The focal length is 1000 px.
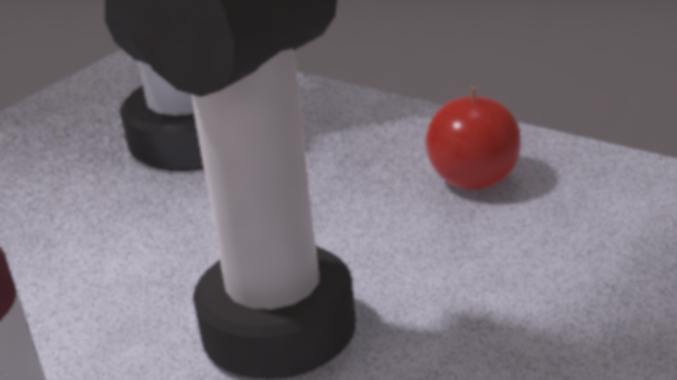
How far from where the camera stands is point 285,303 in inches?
19.79

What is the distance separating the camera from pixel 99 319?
563 millimetres

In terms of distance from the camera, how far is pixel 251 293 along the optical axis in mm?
499

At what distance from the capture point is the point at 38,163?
2.367 feet

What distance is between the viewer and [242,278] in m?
0.496

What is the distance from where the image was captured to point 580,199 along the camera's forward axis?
24.86 inches

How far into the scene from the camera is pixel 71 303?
0.579m

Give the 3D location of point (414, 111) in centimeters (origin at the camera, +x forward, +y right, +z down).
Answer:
(75.3, 5.7, -5.9)

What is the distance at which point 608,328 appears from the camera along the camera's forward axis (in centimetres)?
52.1

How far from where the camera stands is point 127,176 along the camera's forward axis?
0.697m

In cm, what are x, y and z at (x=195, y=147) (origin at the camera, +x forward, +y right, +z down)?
(68.6, -9.4, -2.8)

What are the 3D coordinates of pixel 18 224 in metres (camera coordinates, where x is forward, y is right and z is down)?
(0.655, -0.198, 0.022)
